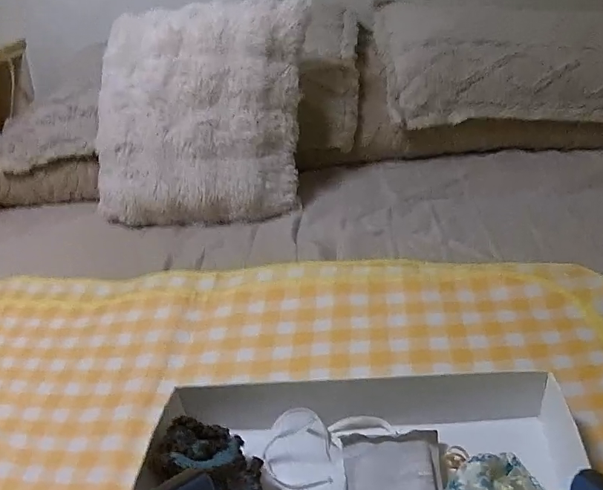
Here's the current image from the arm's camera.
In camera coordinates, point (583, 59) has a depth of 913 mm.
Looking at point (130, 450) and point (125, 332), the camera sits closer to point (130, 450).
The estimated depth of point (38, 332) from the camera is 646 mm.
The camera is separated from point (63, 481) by 433 mm.
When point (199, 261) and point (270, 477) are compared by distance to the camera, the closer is point (270, 477).
